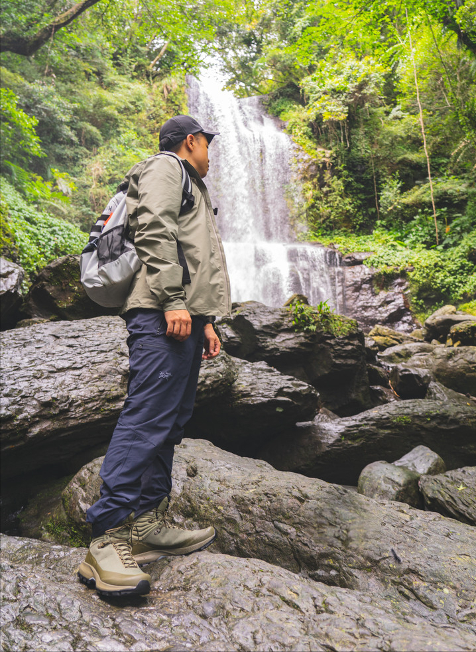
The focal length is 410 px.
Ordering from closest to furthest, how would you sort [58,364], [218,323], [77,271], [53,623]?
[53,623]
[58,364]
[77,271]
[218,323]

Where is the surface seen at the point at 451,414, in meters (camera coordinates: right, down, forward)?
(2.60, 1.07, 4.98)

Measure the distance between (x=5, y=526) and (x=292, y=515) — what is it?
2.45 meters

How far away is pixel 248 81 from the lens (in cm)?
1948

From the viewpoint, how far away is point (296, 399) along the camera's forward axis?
4.87 meters

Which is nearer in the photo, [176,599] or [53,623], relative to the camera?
[53,623]

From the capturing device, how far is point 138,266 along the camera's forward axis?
6.75ft

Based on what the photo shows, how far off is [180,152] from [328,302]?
11709 millimetres

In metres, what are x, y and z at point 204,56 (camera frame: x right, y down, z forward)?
(-1.43, -11.56, 17.56)

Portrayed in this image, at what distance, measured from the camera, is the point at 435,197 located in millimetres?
14477

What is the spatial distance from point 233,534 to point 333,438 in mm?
2695

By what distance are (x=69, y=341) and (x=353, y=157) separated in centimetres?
1614

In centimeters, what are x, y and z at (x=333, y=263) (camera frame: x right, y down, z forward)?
(337, -221, 1452)

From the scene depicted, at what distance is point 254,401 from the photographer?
180 inches

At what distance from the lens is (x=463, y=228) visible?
13.3 m

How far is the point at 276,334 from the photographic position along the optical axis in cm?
688

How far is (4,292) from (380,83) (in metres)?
16.5

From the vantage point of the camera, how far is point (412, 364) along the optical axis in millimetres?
7969

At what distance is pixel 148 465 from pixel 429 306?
1337cm

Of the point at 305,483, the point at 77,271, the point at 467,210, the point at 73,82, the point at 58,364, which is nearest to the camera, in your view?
the point at 305,483

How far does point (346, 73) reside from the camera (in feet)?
50.8

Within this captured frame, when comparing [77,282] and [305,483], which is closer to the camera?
[305,483]

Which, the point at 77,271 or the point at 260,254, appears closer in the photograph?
the point at 77,271
